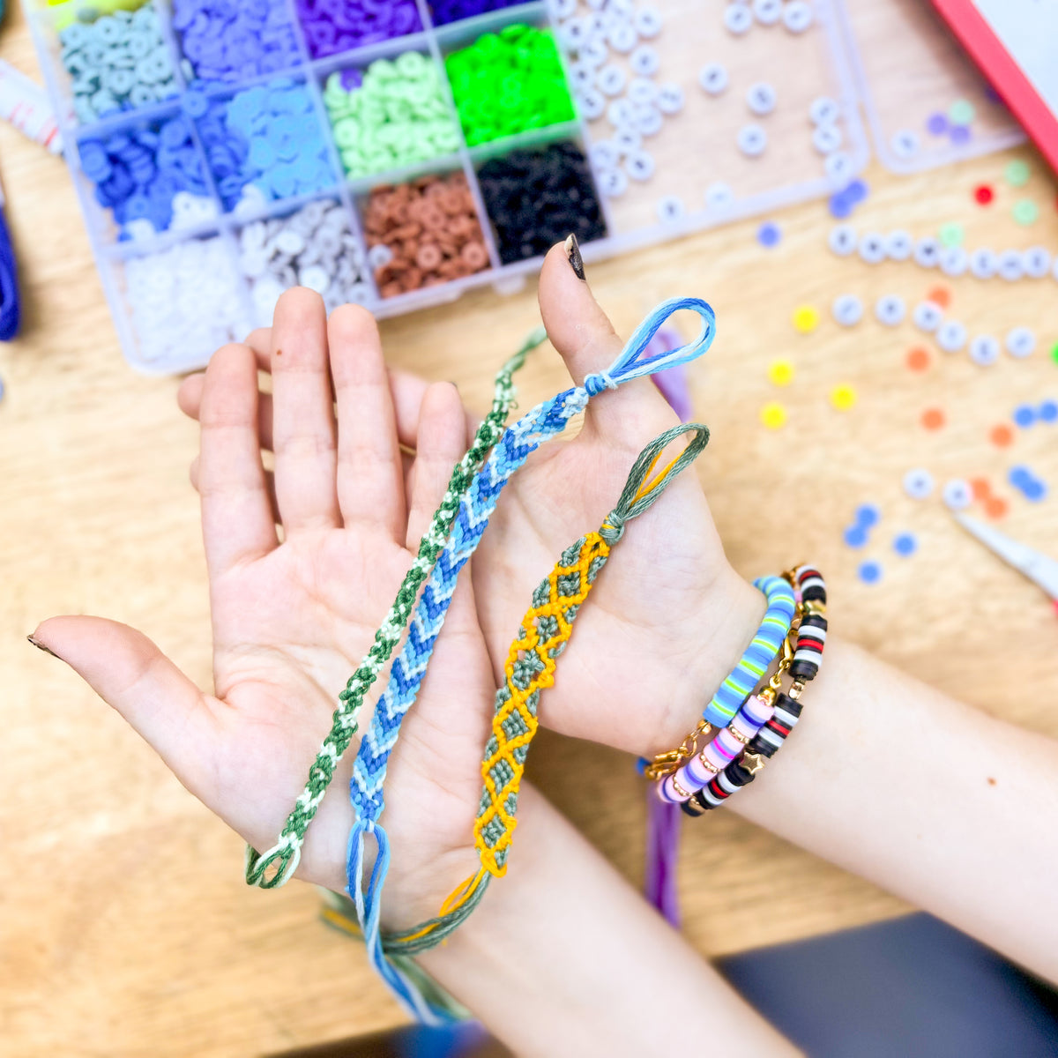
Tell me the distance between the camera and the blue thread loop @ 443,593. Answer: 34.2 cm.
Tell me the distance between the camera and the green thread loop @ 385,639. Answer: 33.7 cm.
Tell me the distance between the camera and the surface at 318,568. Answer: 35.3 cm.
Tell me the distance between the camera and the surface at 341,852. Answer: 34.5 cm.
